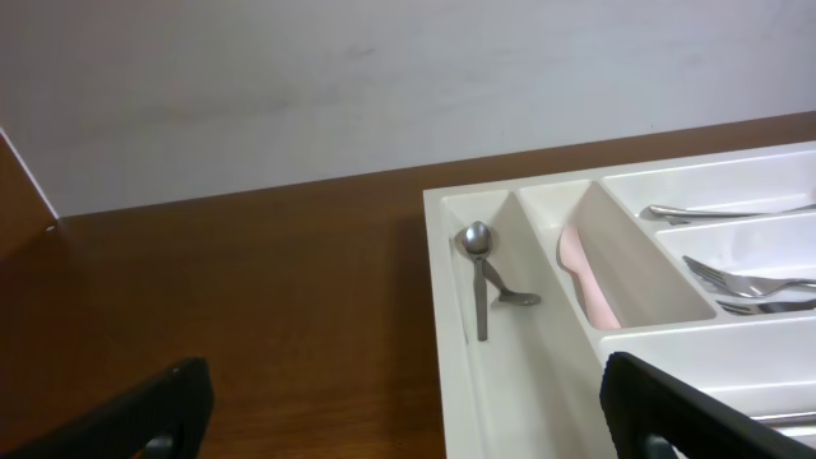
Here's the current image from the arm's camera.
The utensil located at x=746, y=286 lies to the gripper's right.
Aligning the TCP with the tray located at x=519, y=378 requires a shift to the right.
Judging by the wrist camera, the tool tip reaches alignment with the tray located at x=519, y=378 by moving down.
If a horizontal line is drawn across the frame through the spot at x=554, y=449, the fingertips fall above it.
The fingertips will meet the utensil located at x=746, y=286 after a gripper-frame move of 0.273 m right, 0.114 m down and 0.207 m forward.
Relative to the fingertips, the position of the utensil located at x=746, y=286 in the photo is higher.
